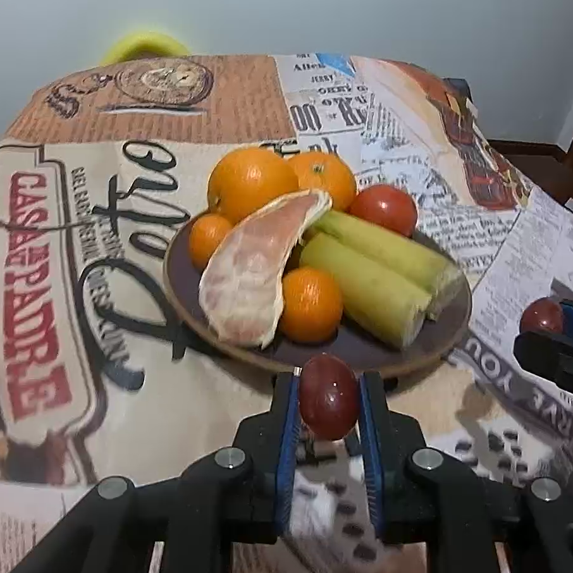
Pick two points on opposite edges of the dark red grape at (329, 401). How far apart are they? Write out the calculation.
Physical span ≈ 2.7 cm
Opposite edges: (329, 355), (329, 441)
Span in the image = 441 - 355 = 86 px
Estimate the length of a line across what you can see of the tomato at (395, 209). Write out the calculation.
Physical span ≈ 4.7 cm
Opposite edges: (357, 194), (417, 218)
Span in the image = sqrt((417 - 357)^2 + (218 - 194)^2) = 65 px
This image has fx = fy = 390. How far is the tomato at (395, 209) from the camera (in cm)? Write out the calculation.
Depth = focal length * physical span / span in the image = 390 * 4.7 / 65 = 28.2 cm
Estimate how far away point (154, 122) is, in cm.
36.0
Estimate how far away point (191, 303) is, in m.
0.191
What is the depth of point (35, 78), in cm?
81.2
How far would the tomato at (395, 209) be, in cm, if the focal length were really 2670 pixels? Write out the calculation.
Depth = focal length * physical span / span in the image = 2670 * 4.7 / 65 = 193.1 cm
